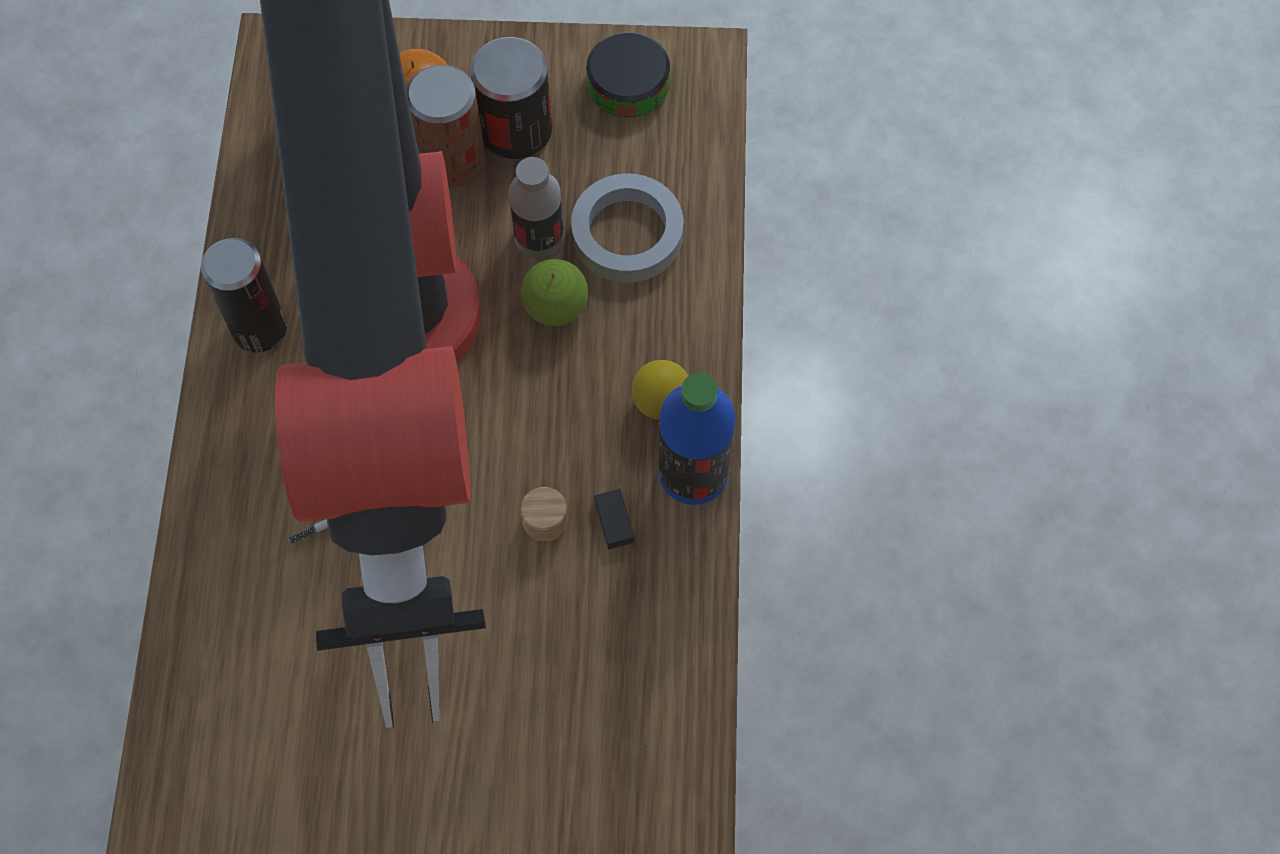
<question>Quick one: depth of the bolt at 309,531 (m)? Just the number.</question>
<answer>1.55</answer>
<question>Need the farther of the spot at pixel 822,83 and the spot at pixel 480,165 from the camera.</question>
<answer>spot at pixel 822,83</answer>
<question>What's nearer the camera in this picture, the spot at pixel 1215,781 or the bottle at 536,209?</question>
<answer>bottle at 536,209</answer>
